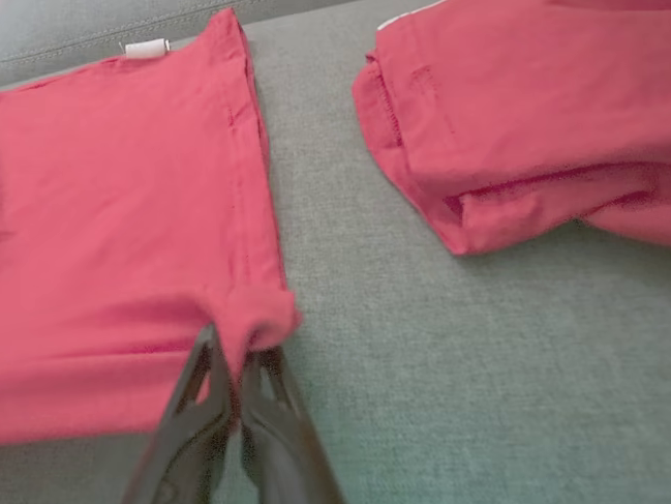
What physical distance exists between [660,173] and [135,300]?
0.166 m

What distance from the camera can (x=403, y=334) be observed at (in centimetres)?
17.2

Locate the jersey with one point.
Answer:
(258, 323)

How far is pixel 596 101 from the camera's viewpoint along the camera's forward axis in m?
0.185

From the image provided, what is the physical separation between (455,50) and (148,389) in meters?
0.182

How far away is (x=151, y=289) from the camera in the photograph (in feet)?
0.554

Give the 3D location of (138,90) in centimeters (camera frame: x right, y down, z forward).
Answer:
(-11.4, -9.5, 28.7)

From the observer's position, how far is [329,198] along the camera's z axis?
21.4 cm

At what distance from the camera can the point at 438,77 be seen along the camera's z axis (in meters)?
0.225

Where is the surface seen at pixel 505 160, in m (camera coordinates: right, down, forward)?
(0.053, -0.029, 0.182)

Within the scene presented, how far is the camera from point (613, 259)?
0.187 metres

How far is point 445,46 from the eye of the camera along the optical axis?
0.764 ft

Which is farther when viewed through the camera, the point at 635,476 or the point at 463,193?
the point at 463,193

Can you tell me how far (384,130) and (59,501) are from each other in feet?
0.627

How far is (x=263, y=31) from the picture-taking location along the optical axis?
34.7cm

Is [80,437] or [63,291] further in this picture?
[63,291]

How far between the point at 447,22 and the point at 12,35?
0.476 m

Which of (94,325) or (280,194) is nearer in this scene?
(94,325)
